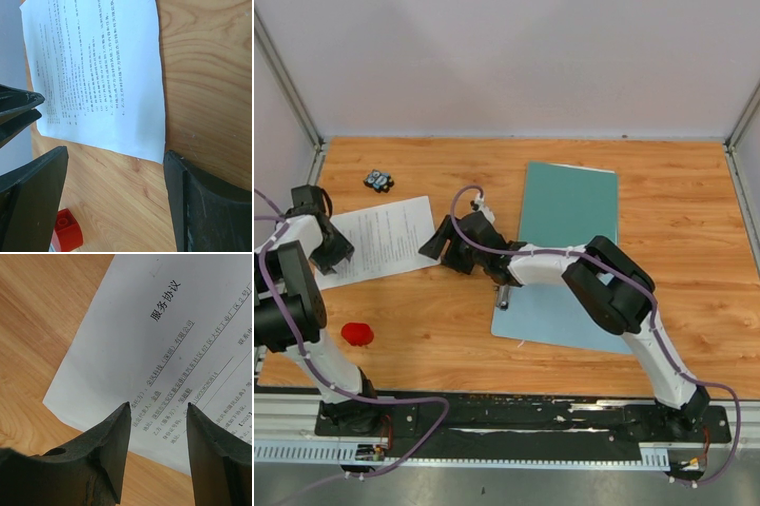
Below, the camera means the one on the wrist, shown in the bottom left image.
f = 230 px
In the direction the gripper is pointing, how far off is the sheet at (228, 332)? approx. 3.3 cm
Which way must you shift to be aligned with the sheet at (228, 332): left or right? right
